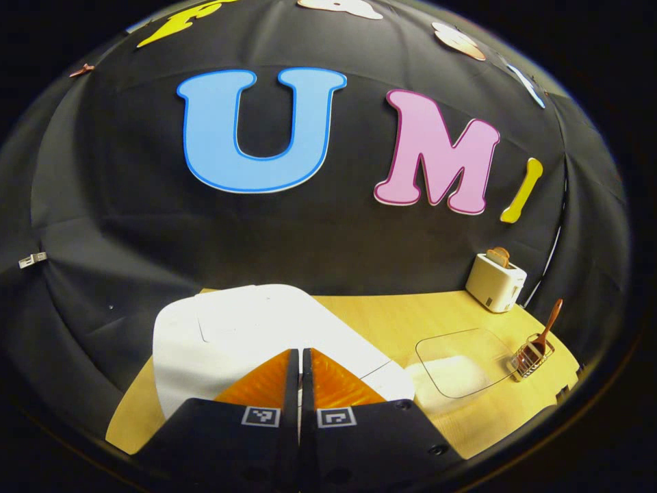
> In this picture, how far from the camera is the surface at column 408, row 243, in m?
Maybe 0.543 m.
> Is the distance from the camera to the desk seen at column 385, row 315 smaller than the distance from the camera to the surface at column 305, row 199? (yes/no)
No.
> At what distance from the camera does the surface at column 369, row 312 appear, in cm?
It's about 56.9 cm away.
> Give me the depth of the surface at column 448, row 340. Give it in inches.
Around 17.0 in.
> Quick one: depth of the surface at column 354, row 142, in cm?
Its depth is about 39.0 cm.
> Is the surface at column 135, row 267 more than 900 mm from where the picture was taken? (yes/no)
No.
